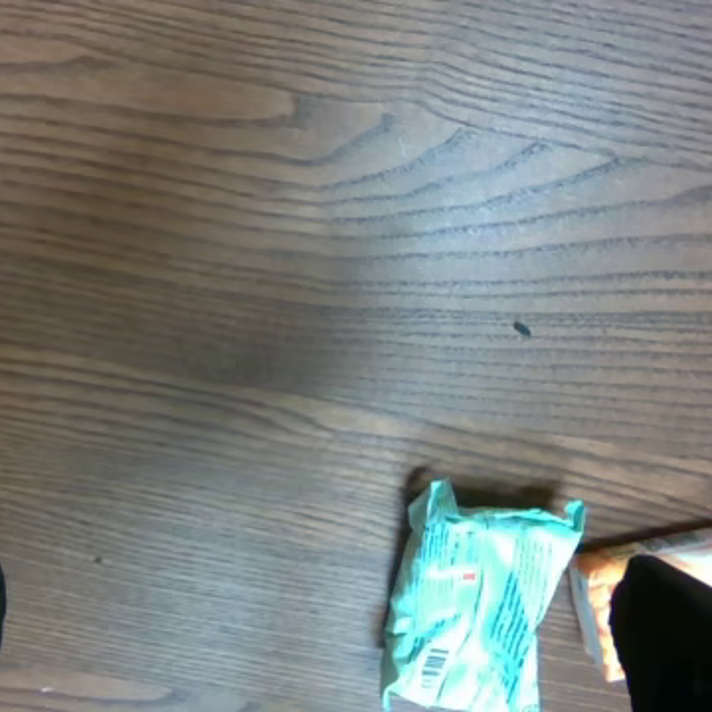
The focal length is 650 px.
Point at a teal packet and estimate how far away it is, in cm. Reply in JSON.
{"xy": [485, 554], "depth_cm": 26.8}
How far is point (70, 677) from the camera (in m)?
0.319
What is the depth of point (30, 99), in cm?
25.3
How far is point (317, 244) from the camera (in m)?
0.266
